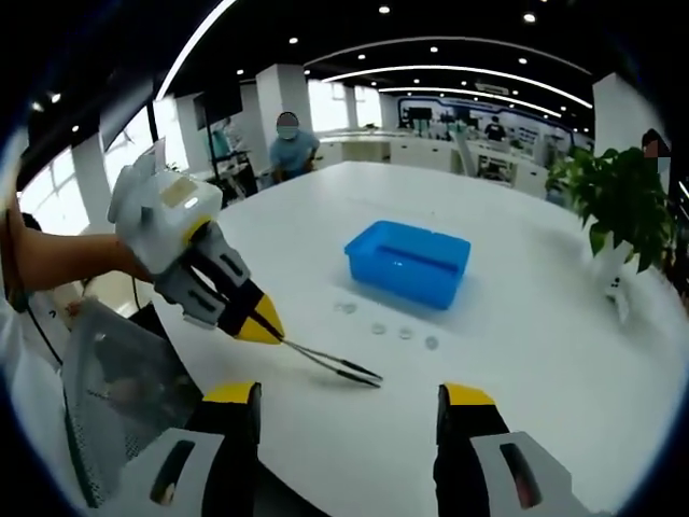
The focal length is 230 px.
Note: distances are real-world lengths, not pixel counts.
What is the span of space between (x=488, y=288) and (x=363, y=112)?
6065mm

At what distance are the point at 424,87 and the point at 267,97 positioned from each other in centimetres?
371.6

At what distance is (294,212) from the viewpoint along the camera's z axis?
608mm

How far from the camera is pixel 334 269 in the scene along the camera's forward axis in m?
0.38

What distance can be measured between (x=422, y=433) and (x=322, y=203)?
0.62 metres

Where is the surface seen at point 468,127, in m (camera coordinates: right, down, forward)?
(2.569, -3.110, 3.580)

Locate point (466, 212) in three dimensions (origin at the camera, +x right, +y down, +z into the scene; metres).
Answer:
(0.325, -0.168, 0.546)

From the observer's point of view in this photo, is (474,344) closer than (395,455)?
No

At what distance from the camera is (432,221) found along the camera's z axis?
0.51m

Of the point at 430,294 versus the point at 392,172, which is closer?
the point at 430,294

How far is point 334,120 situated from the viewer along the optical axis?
14.919 feet

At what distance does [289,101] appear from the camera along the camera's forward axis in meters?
2.97

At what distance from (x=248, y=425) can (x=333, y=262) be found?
0.34 m

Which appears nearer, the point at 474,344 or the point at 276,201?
the point at 474,344

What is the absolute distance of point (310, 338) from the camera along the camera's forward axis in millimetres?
272

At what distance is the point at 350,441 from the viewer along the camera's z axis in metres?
0.17

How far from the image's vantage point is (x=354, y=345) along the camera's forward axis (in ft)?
0.85

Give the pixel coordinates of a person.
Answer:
[287,148]
